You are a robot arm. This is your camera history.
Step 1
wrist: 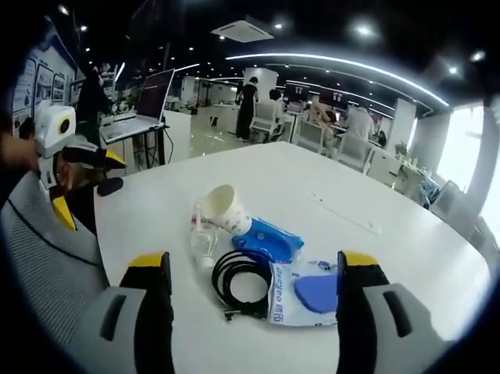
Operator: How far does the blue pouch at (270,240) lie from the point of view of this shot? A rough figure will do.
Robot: around 31 centimeters
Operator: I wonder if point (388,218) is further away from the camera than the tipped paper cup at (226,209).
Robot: yes
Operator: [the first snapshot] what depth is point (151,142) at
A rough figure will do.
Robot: around 159 centimeters
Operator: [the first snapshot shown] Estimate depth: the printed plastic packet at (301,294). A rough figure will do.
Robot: around 21 centimeters
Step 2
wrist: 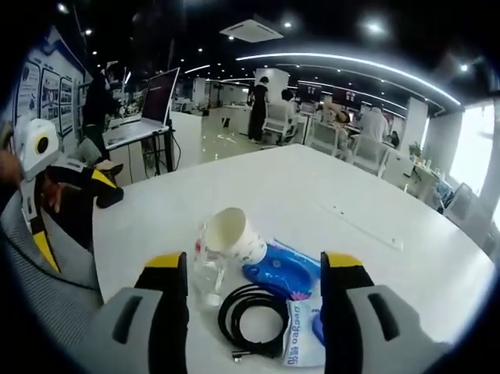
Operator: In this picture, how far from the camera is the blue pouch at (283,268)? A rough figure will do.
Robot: around 25 centimeters
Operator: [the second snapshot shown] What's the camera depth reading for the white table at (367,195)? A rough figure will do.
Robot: around 55 centimeters
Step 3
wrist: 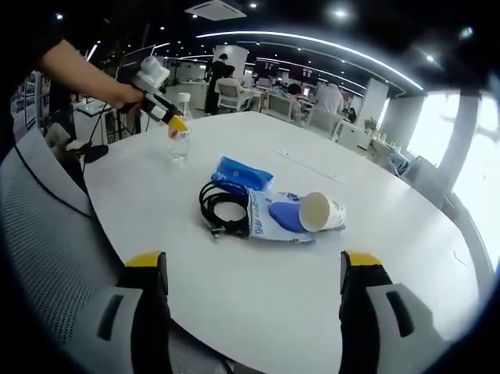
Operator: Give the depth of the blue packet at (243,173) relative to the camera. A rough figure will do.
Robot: around 39 centimeters
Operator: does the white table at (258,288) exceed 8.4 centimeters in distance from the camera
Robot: yes
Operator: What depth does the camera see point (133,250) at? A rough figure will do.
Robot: around 19 centimeters
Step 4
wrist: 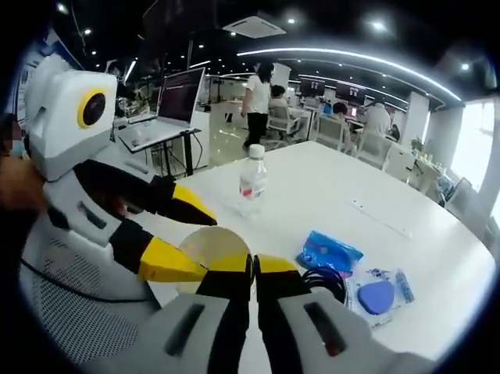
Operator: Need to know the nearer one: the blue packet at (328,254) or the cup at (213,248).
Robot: the cup
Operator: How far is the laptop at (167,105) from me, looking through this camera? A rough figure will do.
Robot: around 64 centimeters
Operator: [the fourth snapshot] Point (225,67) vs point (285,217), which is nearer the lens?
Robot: point (285,217)
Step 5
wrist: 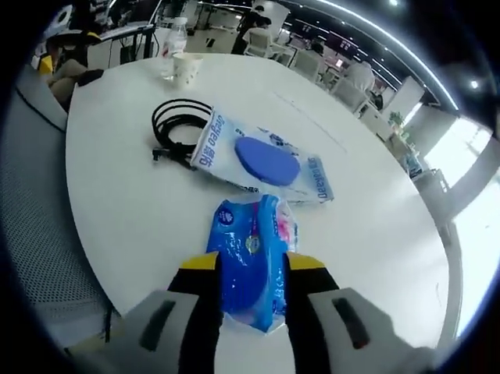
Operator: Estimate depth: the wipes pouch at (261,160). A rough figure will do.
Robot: around 23 centimeters
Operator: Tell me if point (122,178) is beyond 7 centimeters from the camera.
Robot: yes
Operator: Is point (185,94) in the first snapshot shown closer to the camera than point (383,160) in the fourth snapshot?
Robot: no
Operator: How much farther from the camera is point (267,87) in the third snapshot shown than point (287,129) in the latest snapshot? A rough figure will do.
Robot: 284 centimeters
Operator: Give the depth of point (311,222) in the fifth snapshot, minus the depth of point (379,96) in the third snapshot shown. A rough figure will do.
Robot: -334 centimeters
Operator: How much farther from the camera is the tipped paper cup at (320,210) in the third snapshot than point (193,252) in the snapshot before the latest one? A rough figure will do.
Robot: 13 centimeters
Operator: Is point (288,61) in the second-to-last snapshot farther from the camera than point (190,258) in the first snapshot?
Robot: yes
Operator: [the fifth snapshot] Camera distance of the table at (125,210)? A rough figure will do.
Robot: around 14 centimeters
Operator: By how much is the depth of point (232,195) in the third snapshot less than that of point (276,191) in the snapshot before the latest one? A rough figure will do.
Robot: 18 centimeters
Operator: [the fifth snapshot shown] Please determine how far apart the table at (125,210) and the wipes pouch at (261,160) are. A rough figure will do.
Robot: around 19 centimeters
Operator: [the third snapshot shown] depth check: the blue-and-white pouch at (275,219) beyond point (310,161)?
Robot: no
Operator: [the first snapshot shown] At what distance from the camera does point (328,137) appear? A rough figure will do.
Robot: around 211 centimeters
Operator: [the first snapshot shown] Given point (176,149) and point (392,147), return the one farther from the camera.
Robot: point (392,147)
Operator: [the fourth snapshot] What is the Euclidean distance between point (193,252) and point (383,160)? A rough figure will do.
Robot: around 245 centimeters
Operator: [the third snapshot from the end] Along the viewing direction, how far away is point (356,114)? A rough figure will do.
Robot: around 435 centimeters
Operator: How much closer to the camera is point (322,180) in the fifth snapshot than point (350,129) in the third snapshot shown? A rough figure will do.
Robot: 226 centimeters
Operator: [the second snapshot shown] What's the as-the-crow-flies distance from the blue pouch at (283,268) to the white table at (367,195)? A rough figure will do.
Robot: around 53 centimeters
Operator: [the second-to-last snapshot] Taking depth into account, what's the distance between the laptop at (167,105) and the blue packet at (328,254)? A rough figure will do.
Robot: around 84 centimeters
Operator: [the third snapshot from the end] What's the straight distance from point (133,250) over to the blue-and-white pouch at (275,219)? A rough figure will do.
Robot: around 25 centimeters
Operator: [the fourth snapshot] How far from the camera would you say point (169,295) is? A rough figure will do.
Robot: around 21 centimeters
